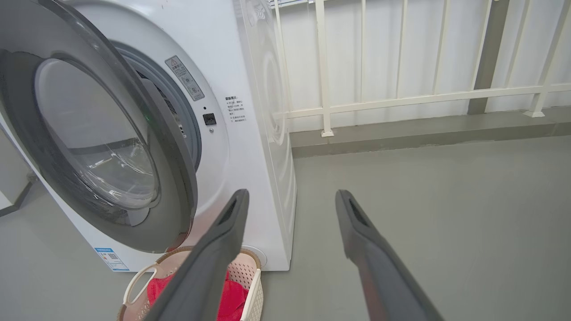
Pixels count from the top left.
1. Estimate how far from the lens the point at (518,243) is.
24.5 inches
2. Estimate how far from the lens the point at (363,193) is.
37.7 inches
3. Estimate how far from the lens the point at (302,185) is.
42.5 inches
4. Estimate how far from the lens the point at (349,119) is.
58.5 inches
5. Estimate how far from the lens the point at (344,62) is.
50.7 inches
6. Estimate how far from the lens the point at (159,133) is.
11.3 inches
